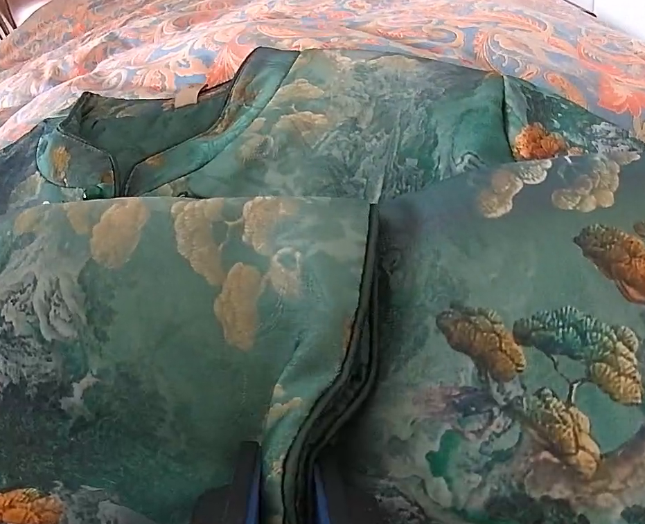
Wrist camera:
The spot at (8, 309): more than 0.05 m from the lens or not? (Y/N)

Y.

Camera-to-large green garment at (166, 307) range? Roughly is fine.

It's roughly 0.12 m from the lens.

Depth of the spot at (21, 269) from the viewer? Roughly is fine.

0.12 m from the camera.

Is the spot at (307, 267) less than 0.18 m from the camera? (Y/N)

Y.

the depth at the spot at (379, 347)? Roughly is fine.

0.11 m, roughly.

